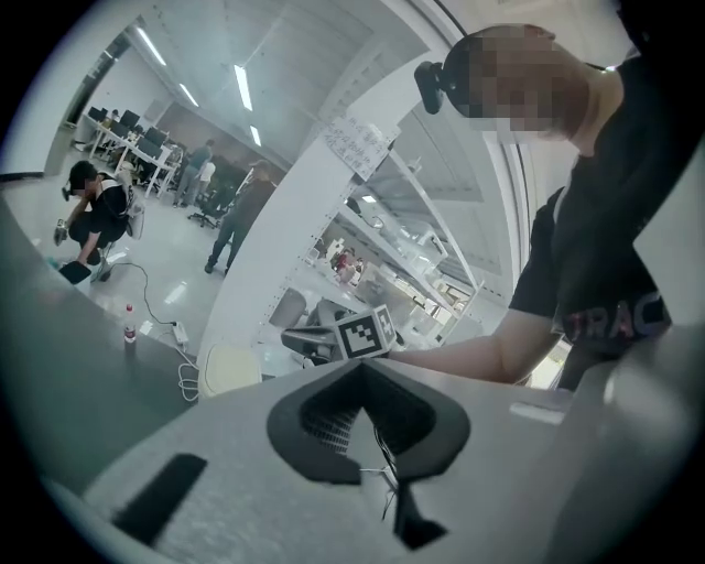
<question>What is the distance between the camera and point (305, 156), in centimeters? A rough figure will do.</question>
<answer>~55 cm.</answer>
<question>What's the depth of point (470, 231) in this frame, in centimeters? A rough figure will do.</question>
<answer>~251 cm.</answer>
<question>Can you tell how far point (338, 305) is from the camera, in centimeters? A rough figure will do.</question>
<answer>~127 cm.</answer>
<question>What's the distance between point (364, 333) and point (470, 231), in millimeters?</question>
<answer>~3139 mm.</answer>
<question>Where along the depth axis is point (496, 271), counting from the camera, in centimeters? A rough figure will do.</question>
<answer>~267 cm.</answer>
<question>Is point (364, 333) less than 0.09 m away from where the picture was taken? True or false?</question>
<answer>False.</answer>
